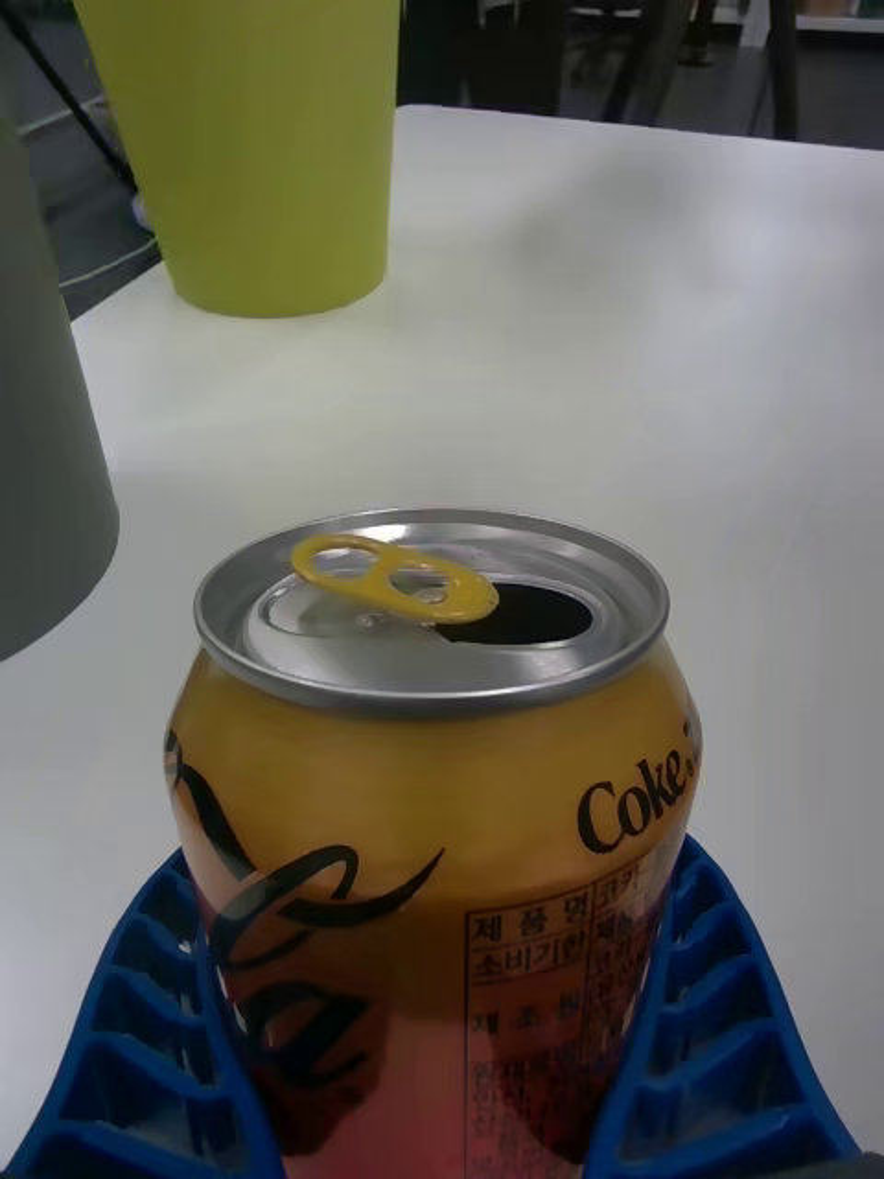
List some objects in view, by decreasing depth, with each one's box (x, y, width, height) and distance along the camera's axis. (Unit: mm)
1. yellow-green cup: [76, 0, 324, 317]; 407 mm
2. gray cup: [0, 112, 120, 548]; 281 mm

